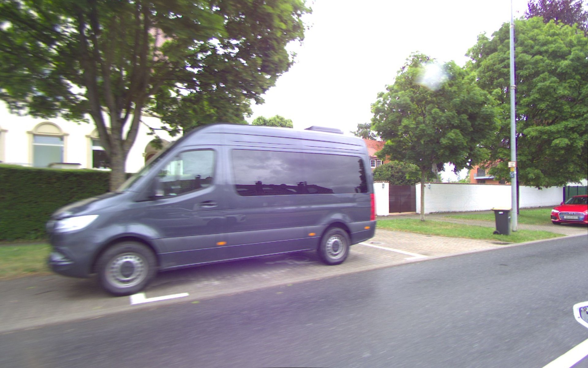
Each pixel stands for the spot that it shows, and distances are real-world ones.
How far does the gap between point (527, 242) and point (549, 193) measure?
2865 centimetres

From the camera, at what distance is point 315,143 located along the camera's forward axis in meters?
5.91

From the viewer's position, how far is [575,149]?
47.3 feet

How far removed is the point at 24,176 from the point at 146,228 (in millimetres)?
8426

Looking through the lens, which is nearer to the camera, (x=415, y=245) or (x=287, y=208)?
(x=287, y=208)

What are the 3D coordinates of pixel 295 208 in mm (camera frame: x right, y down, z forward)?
(-7, 394, 5563)

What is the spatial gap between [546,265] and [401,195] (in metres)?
14.0

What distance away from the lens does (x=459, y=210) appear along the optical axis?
21.5 meters

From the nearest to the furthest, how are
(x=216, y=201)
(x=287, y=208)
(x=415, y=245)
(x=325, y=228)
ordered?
(x=216, y=201)
(x=287, y=208)
(x=325, y=228)
(x=415, y=245)

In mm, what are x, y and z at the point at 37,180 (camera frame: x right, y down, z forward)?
(-8438, -169, 9819)

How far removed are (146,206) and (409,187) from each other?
19.1m

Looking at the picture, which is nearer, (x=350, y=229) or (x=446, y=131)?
(x=350, y=229)

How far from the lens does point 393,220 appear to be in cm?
1418

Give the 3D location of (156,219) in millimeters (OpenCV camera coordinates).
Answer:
(-2042, 461, 4409)

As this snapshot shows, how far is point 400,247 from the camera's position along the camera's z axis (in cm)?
770

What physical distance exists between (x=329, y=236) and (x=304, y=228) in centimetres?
68

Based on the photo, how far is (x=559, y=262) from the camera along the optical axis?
634cm

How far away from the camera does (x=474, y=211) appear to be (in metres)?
19.9

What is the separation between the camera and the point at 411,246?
25.5 feet

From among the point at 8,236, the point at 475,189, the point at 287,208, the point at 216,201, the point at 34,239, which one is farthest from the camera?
the point at 475,189

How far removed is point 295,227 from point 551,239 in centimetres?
864

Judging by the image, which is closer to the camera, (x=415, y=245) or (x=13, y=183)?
(x=415, y=245)

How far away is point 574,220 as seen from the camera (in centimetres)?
1362
